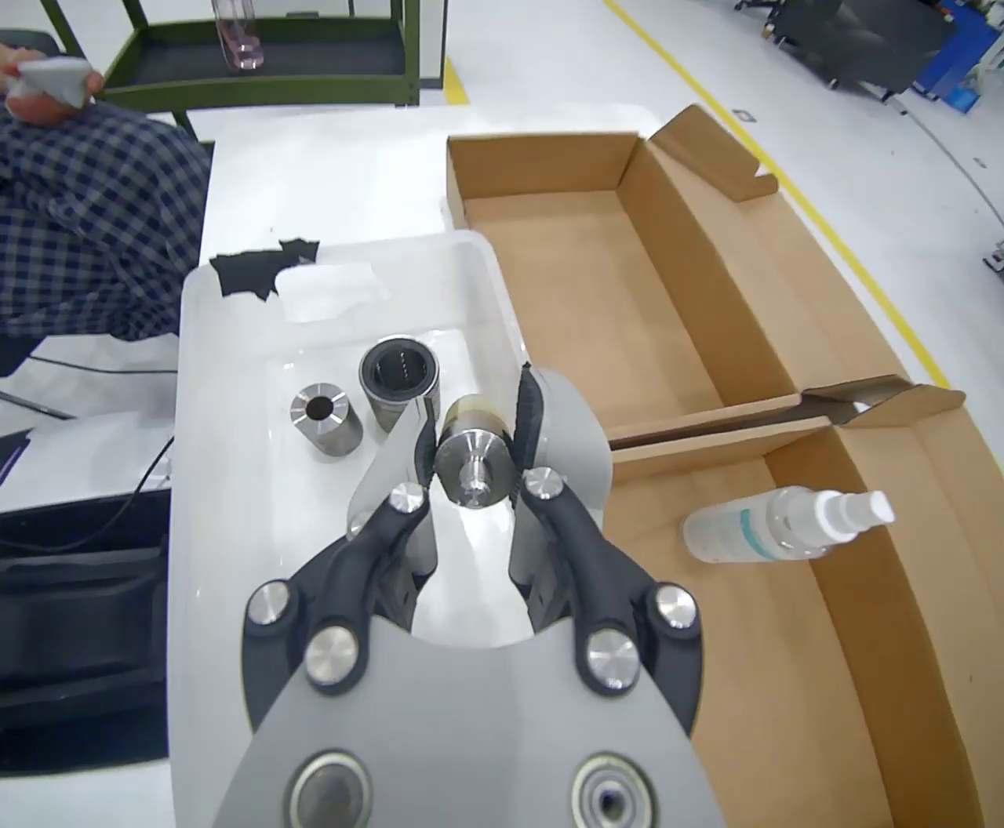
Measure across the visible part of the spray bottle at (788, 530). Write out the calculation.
Real size ≈ 4.0 cm
Edges: (786, 487), (790, 561)
Apparent size = √((790 − 786)² + (561 − 487)²) = 74 px
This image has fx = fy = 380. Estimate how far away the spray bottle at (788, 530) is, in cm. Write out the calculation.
Distance = focal length × real size / apparent size = 380 × 4.0 / 74 = 20.5 cm
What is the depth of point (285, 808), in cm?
4.2
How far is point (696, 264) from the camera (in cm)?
34.0
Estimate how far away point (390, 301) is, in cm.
29.6
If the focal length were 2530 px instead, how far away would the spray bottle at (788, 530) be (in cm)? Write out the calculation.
Distance = focal length × real size / apparent size = 2530 × 4.0 / 74 = 136.8 cm
